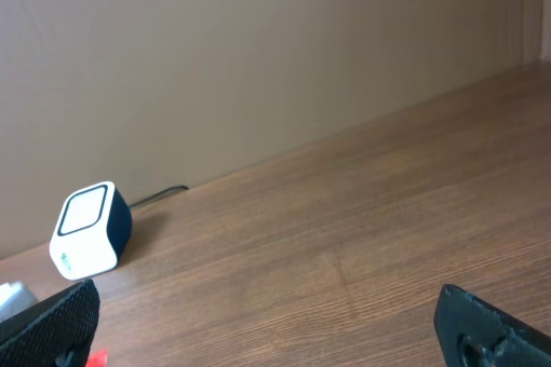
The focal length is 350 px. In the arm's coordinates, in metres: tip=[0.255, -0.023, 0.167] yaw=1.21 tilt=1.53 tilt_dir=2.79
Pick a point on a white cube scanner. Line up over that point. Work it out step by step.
White cube scanner: at (91, 236)
Going straight down, the gripper lands: below the image
Error right in the image ≈ -0.296 m
Error up in the image ≈ 0.307 m
Image right, in the arm's axes = (cos(yaw), sin(yaw)) = (cos(1.21), sin(1.21)) = (0.353, 0.936)
Image up, in the arm's axes = (-sin(yaw), cos(yaw)) = (-0.936, 0.353)
Move = error right × image right + error up × image up = -0.296 × (0.353, 0.936) + 0.307 × (-0.936, 0.353) = (-0.392, -0.169) m
New position = tip + move = (0.255, -0.023) + (-0.392, -0.169) = (-0.137, -0.192) m
Distance to move = √((-0.392)² + (-0.169)²) = 0.427 m
Already lined up (within 0.02 m)? 0.427 ≥ 0.02, so no
